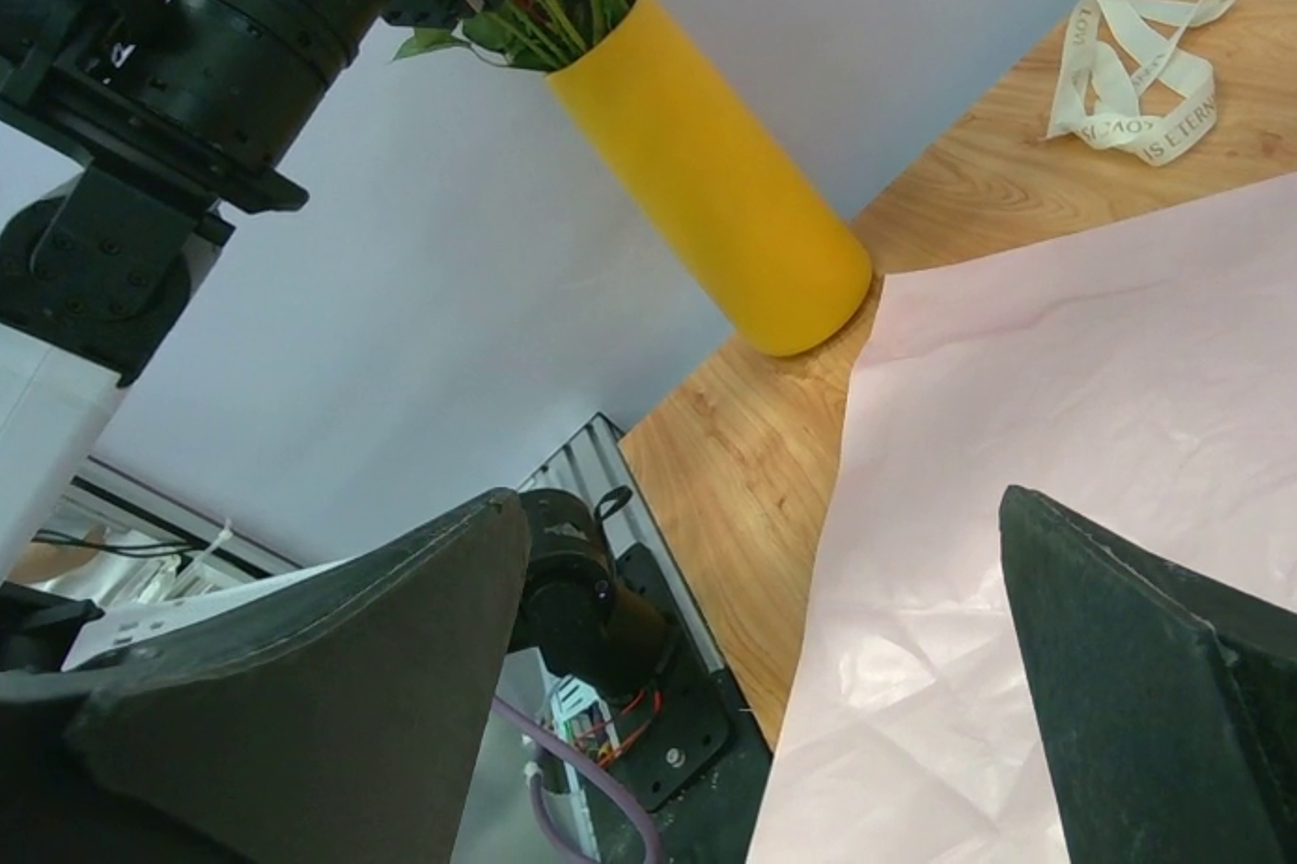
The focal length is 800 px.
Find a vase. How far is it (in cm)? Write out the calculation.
Position in the image: (753, 230)
Endpoints: (598, 46), (836, 331)
Apparent span = √((836 - 598)² + (331 - 46)²) = 371 px
Actual span ≈ 26.1 cm
Depth = focal length · actual span / apparent span = 800 · 26.1 / 371 = 56.3 cm
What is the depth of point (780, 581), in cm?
51.1
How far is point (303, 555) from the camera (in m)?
0.732
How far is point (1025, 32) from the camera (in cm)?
75.4
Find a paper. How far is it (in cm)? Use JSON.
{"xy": [1286, 340], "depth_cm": 40.0}
